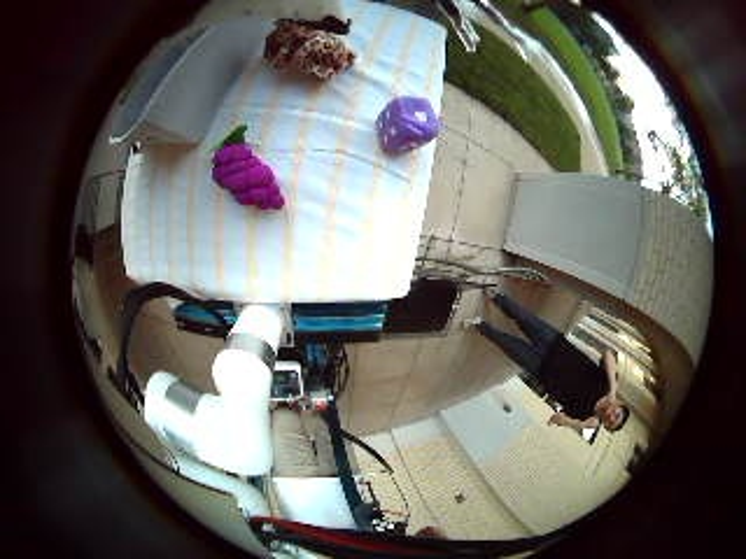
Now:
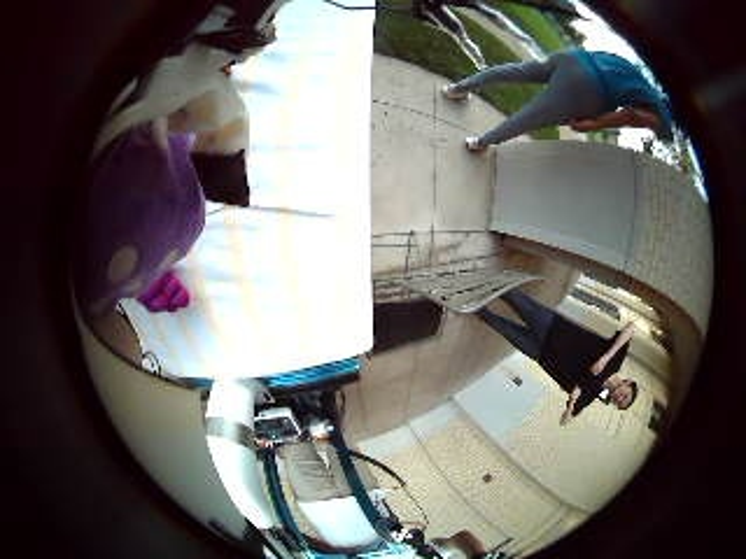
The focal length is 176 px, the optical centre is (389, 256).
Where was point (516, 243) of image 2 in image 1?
[526, 266]
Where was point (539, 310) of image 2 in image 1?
[544, 329]
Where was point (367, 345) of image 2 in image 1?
[403, 290]
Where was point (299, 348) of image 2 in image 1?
[352, 277]
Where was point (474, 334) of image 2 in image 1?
[473, 350]
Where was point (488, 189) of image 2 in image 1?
[506, 211]
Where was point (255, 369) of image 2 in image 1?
[303, 292]
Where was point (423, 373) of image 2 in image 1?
[416, 380]
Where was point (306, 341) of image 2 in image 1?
[360, 271]
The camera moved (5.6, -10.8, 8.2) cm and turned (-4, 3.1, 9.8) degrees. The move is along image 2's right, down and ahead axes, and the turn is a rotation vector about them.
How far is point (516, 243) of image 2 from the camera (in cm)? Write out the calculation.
Match in image 1: (526, 266)
Lens distortion: too large to triangulate
Depth ≈ 143.8 cm
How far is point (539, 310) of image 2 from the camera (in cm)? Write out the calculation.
Match in image 1: (544, 329)
Lens distortion: too large to triangulate
Depth ≈ 106.9 cm
